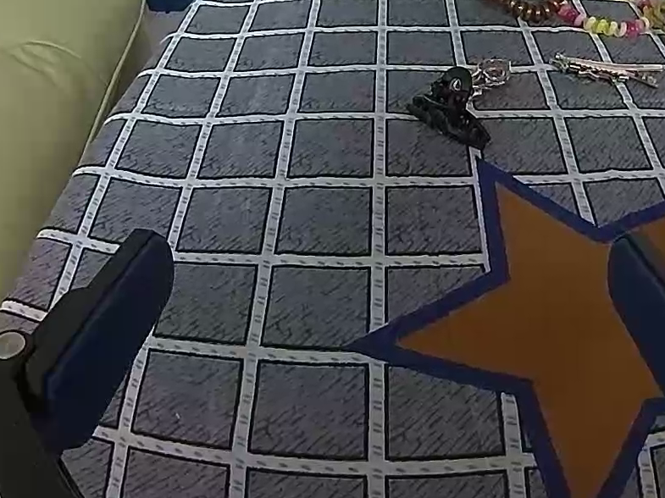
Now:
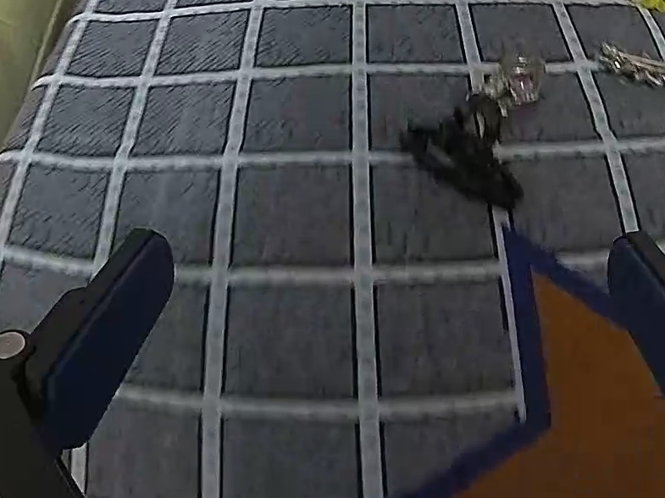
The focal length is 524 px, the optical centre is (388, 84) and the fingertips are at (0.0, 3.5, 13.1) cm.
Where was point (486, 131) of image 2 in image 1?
[462, 89]
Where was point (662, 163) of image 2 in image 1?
[597, 125]
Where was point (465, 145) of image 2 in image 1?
[448, 99]
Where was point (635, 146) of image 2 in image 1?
[576, 114]
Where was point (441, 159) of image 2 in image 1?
[434, 113]
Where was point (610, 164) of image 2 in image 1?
[556, 124]
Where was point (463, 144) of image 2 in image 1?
[447, 98]
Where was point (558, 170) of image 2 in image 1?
[517, 127]
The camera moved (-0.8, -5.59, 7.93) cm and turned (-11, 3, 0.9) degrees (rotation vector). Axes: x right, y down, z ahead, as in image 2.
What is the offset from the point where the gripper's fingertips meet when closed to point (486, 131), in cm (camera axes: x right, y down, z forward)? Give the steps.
Same point in image 1: (462, 89)
Lens distortion: small
Corrected for the turn = (462, 89) rotated by (11, -3, -0.9) degrees = (434, -13)
Disparity in y = -13 - 131 = -144 px
Pixels from centre = -13 - 84 = -97 px
Depth = (focal length * move down - pixels from centre * move ahead) / disparity = (524 * (-5.59) - (-97) * 7.93) / (-144) = (-2929.16 - (-769.21)) / (-144) = -2159.95 / (-144) = 15.0 cm
Right of the camera = (x - centre x) * depth / focal length = (486 - 388) * 15.0 / 524 = 2.8 cm
Down from the camera = (y - centre y) * depth / focal length = (131 - 84) * 15.0 / 524 = 1.3 cm
Offset = (right, down, depth) - fingertips = (2.8, 1.3, 15.0) - (0.0, 3.5, 13.1) = (2.8, -2.2, 1.9) cm
Would closing now pinch that exact spot? no
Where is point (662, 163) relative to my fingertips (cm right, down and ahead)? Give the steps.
Same point in image 1: (597, 125)
Lens distortion: noticeable, but triangulation still works here
Corrected for the turn = (597, 125) rotated by (11, -3, -0.9) degrees = (566, 21)
Disparity in y = 21 - 163 = -142 px
Pixels from centre = 21 - 84 = -63 px
Depth = (focal length * move down - pixels from centre * move ahead) / disparity = (524 * (-5.59) - (-63) * 7.93) / (-142) = (-2929.16 - (-499.59)) / (-142) = -2429.57 / (-142) = 17.1 cm
Right of the camera ~ 10.0 cm
Down from the camera ~ 2.9 cm
Offset = (right, down, depth) - fingertips = (10.0, 2.9, 17.1) - (0.0, 3.5, 13.1) = (10.0, -0.6, 4.0) cm
Would closing now pinch that exact spot? no
